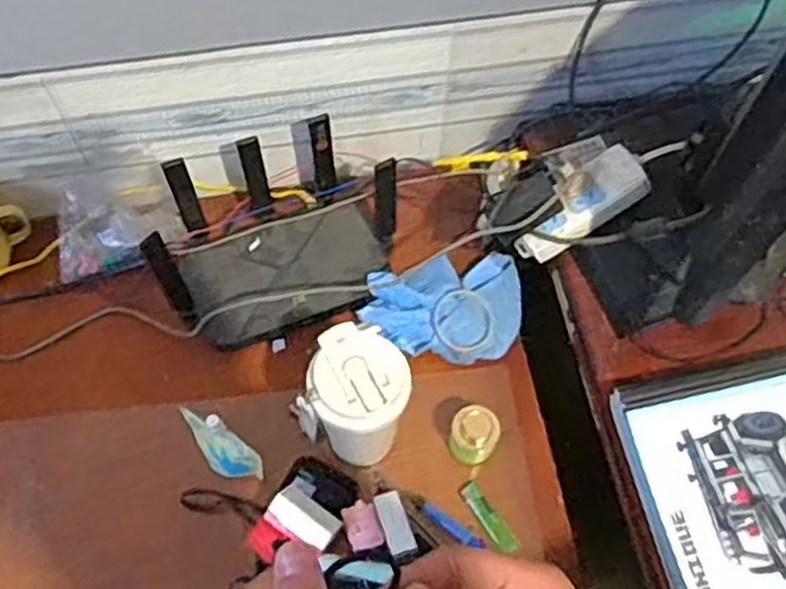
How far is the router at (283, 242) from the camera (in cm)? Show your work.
Endpoints: (142, 257), (396, 180)
True size ≈ 28.3 cm
Size in pixels = √((396 - 142)² + (257 - 180)²) = 265 px
Focal length ≈ 810 px
Depth = focal length · true size / size in pixels = 810 · 28.3 / 265 = 86.5 cm
